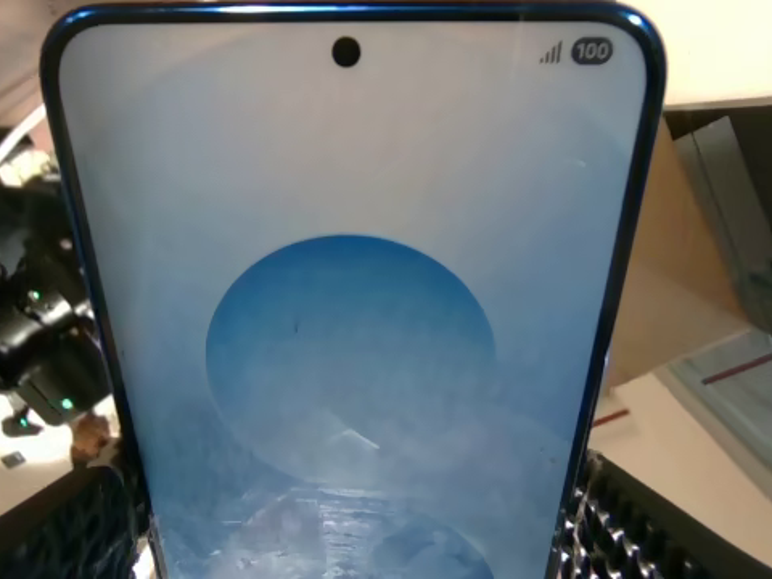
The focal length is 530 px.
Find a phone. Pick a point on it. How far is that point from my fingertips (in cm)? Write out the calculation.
Where the fingertips would meet: pixel (354, 475), depth ~ 9.5 cm
Phone: pixel (353, 168), depth ~ 6.5 cm
Forward = object depth - fingertip depth = 6.5 - 9.5 = -3.0 cm
Right of the fingertips ~ 0.0 cm
Down from the fingertips ~ -4.9 cm
Total distance = sqrt(forward**2 + right**2 + down**2) = sqrt((-3.0)**2 + 0.0**2 + (-4.9)**2) = 5.7 cm
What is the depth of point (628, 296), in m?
0.871
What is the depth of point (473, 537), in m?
0.088
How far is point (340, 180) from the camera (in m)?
0.065
